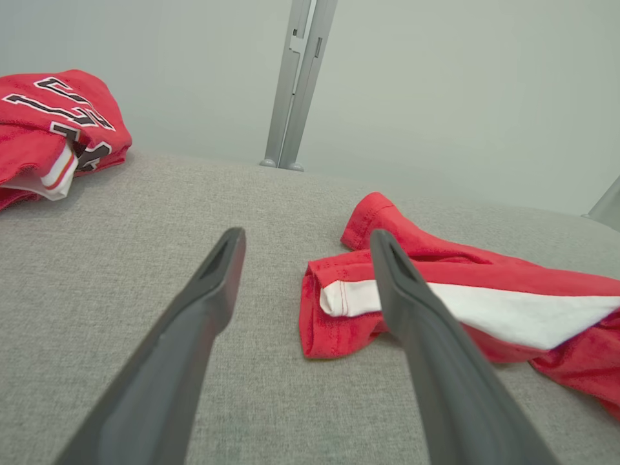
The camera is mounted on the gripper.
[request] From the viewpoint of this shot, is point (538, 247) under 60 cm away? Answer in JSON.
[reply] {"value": true}
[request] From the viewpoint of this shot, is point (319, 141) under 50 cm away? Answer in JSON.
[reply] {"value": false}
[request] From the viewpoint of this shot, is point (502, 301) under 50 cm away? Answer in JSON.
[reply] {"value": true}
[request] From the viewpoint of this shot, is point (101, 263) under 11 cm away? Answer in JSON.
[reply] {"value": false}
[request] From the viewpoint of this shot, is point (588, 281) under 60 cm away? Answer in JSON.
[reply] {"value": true}
